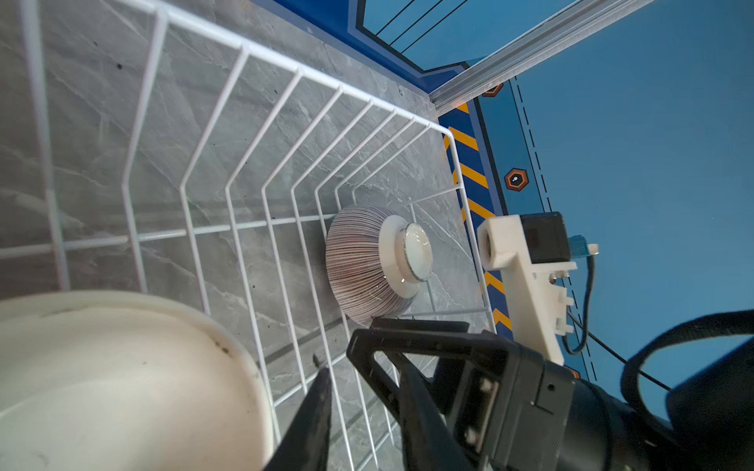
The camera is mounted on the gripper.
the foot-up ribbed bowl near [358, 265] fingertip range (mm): 119
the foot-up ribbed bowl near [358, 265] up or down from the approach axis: down
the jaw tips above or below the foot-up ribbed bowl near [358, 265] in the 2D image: below
